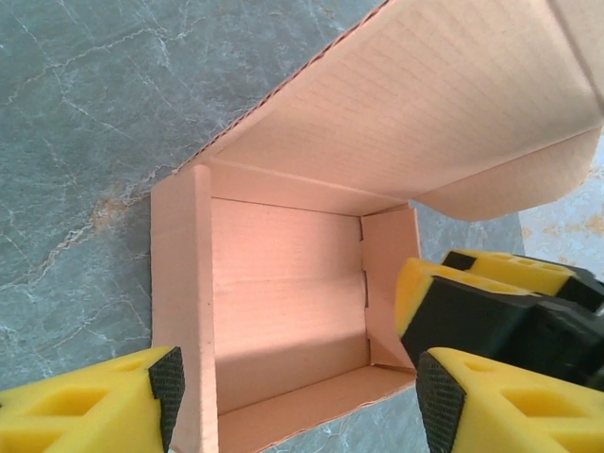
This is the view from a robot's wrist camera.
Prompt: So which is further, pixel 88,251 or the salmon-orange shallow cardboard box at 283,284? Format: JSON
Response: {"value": "salmon-orange shallow cardboard box at 283,284"}

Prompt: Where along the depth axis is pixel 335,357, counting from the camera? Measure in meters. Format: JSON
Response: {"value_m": 0.224}

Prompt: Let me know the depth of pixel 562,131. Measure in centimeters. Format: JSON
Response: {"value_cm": 15.6}

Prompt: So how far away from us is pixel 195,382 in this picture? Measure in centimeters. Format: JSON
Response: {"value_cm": 11.8}

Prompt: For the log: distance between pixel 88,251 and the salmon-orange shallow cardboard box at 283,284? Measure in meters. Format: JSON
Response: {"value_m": 0.098}

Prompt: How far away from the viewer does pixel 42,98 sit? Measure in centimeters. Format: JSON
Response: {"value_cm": 13.4}

